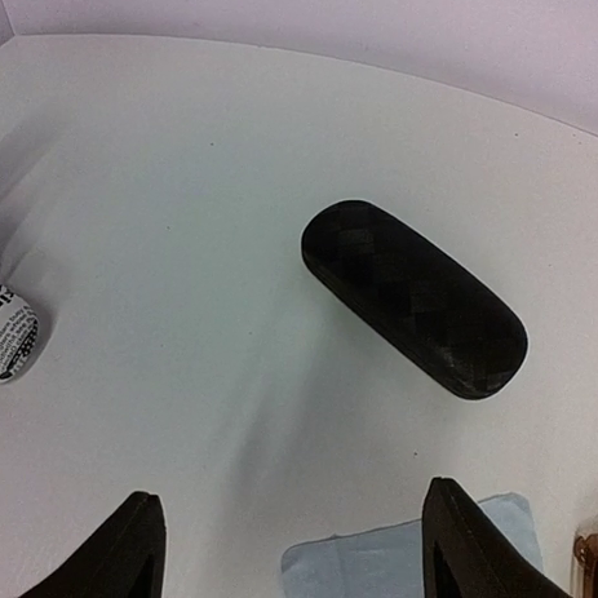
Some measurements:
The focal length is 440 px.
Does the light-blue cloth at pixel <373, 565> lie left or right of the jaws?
Right.

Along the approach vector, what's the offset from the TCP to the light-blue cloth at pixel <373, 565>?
52mm.

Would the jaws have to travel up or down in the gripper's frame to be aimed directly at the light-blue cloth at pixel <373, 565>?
Down.

